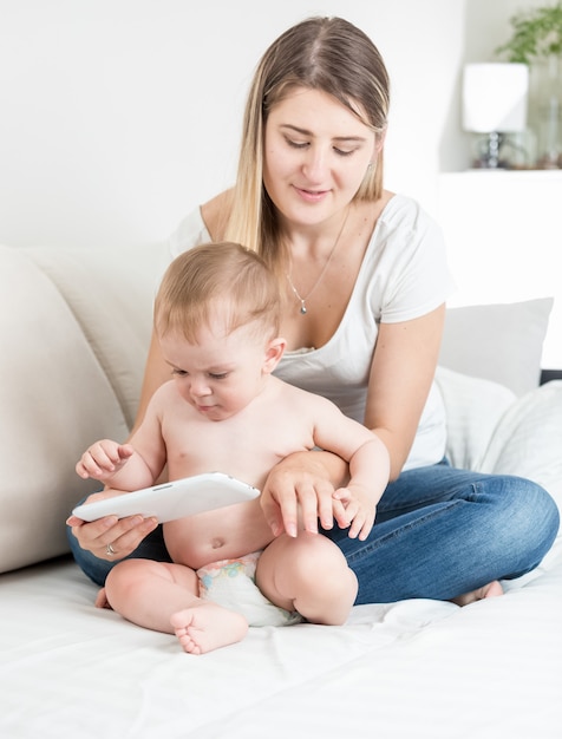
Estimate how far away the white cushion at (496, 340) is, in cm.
250.8
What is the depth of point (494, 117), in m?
3.932
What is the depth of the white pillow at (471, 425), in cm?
213.7
